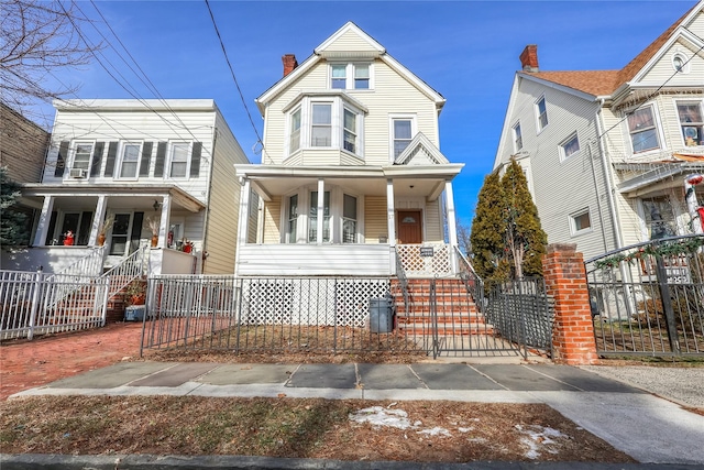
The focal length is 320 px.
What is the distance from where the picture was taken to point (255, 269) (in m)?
9.97

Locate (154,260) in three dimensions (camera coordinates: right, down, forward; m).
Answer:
(-6.98, 0.89, 11.27)

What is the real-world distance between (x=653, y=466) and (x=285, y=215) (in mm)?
11352

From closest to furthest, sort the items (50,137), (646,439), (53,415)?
1. (646,439)
2. (53,415)
3. (50,137)

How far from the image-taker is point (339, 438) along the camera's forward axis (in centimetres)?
257

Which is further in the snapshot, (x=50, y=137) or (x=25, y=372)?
(x=50, y=137)

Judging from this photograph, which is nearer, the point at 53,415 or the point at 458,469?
the point at 458,469

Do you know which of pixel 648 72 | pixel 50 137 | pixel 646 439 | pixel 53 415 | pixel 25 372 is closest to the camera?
pixel 646 439

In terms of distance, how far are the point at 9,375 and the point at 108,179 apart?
12.2m

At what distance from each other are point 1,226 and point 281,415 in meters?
14.8

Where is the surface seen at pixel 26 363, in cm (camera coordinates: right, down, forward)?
(-533, 211, 523)

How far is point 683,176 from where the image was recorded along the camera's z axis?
33.0ft

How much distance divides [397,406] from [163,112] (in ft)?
54.4

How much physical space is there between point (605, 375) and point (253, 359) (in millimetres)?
5347

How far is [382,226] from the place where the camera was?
12.5m

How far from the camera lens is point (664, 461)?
2260 millimetres

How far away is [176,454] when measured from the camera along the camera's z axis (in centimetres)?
238

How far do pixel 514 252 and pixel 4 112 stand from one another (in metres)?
14.8

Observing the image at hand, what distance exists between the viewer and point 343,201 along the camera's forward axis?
39.1 ft

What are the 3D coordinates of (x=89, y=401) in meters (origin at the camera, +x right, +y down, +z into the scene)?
(-2.85, 1.80, 3.46)

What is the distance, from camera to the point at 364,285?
9.40m

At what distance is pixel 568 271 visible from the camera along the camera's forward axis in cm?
522

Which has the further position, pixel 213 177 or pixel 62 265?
pixel 213 177
